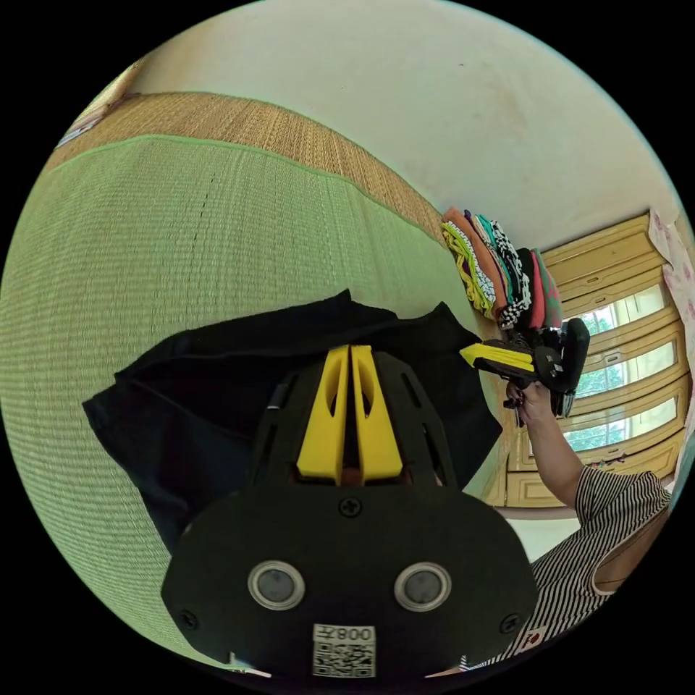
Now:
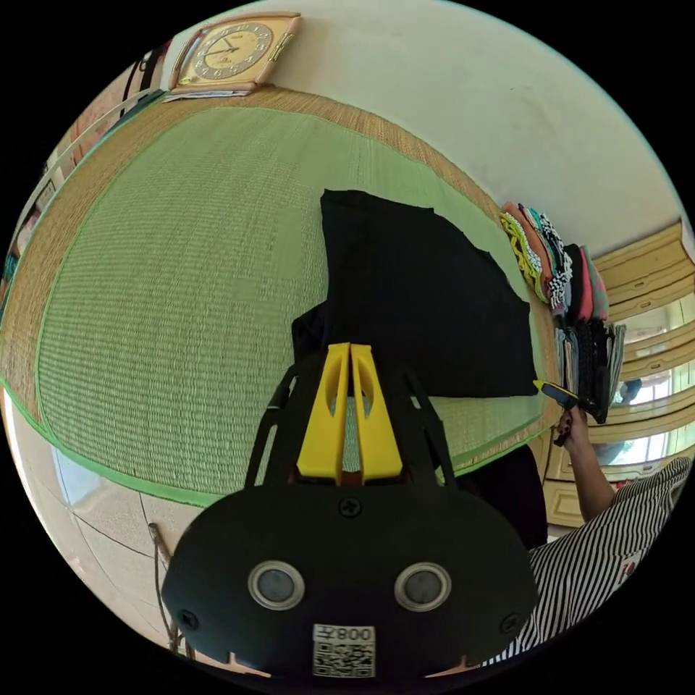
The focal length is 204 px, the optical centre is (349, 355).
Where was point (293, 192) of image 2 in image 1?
[188, 257]
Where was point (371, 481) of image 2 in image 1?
on the gripper
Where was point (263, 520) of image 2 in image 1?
on the gripper
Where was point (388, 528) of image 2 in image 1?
on the gripper
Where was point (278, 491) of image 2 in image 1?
on the gripper
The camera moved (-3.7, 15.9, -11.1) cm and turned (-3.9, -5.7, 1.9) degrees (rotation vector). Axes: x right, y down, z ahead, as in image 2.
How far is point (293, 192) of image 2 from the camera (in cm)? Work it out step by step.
Same point in image 1: (188, 257)
Lens distortion: too large to triangulate
Depth by eye ≈ 24.1 cm
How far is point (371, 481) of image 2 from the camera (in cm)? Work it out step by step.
Same point in image 1: it moves with the camera, so can't triangulate
Depth by eye ≈ 6.1 cm
